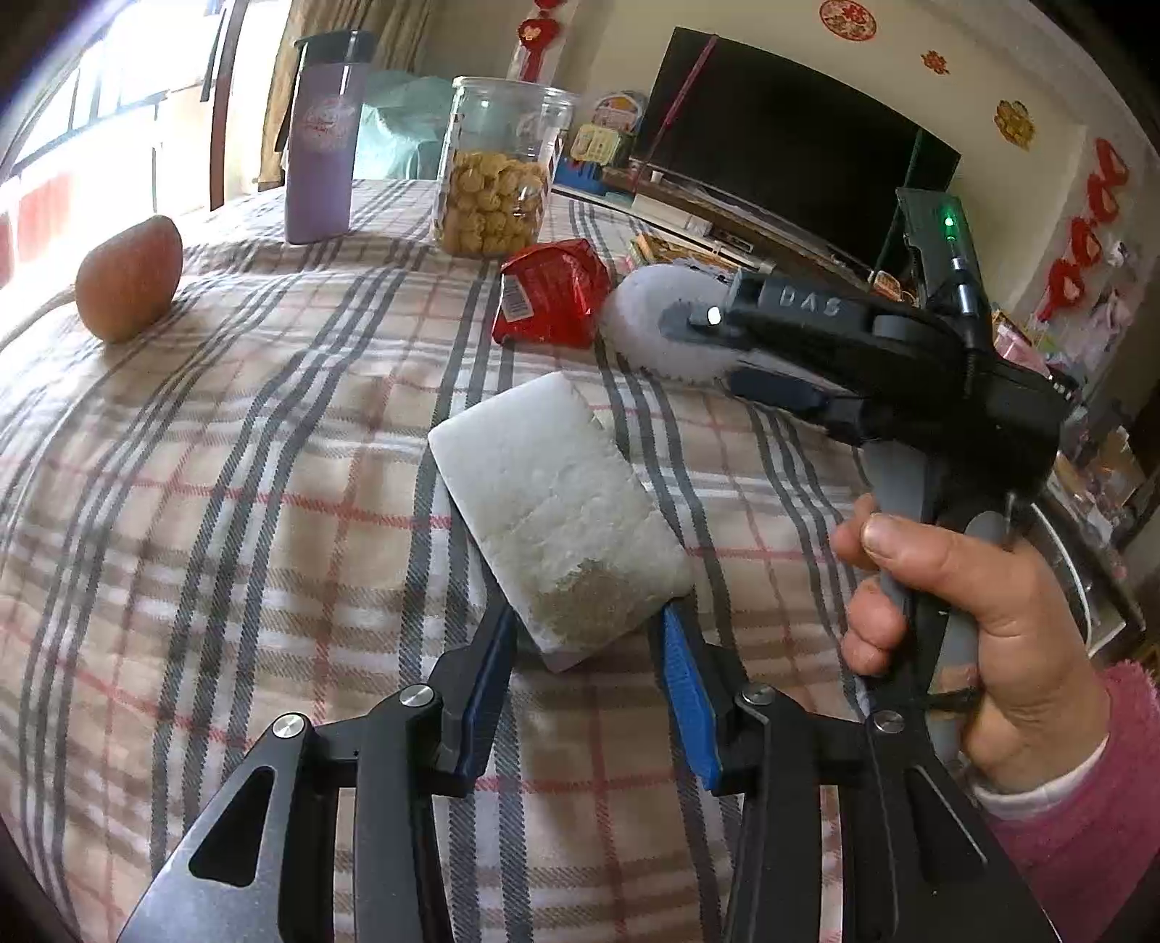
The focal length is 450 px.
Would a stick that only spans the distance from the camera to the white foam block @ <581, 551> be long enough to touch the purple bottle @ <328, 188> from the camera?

no

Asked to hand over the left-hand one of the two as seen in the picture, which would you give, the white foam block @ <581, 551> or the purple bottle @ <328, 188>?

the purple bottle

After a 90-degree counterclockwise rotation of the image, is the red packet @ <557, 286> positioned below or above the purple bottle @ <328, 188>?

above

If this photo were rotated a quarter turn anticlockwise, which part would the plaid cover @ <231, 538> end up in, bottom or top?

bottom

